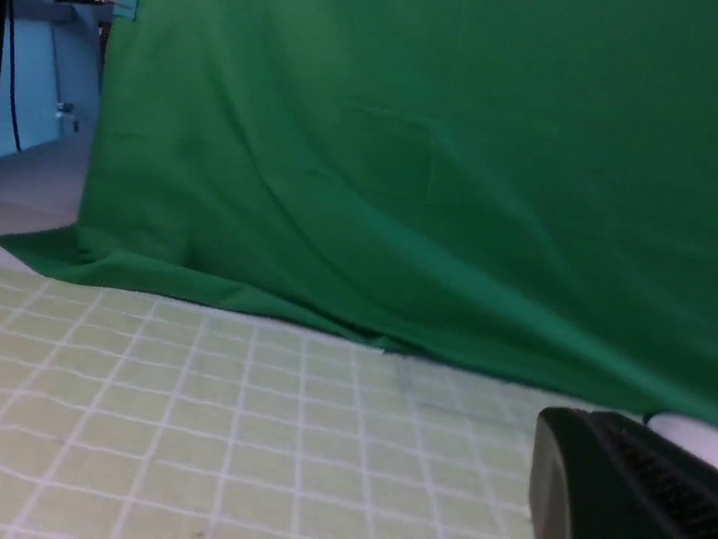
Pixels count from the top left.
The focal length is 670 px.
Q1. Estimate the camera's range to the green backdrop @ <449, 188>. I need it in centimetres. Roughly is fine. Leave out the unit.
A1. 65

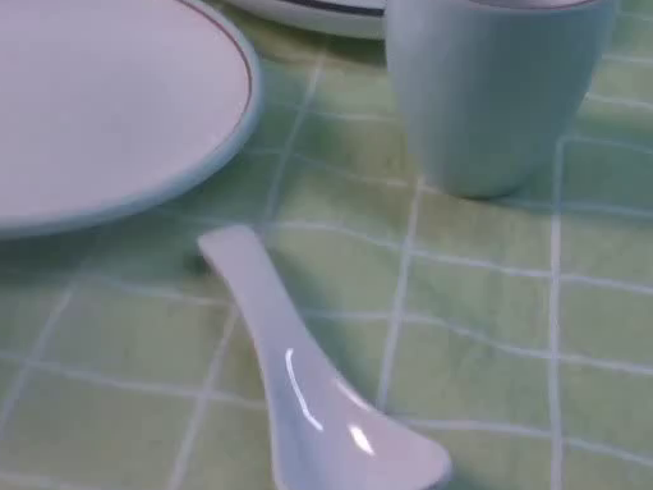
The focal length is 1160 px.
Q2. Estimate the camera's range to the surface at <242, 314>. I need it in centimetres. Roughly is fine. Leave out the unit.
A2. 34

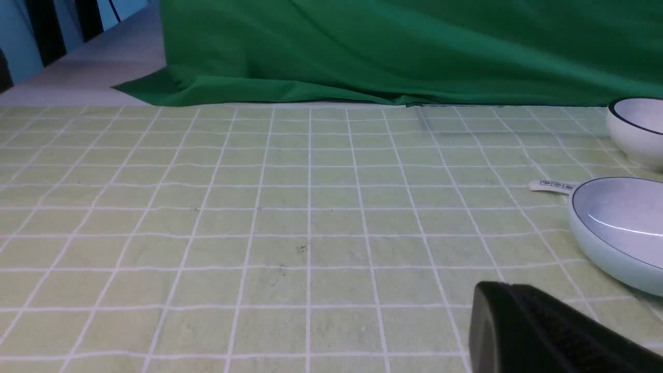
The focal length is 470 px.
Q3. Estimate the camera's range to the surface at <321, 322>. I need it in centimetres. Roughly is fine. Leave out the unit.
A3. 31

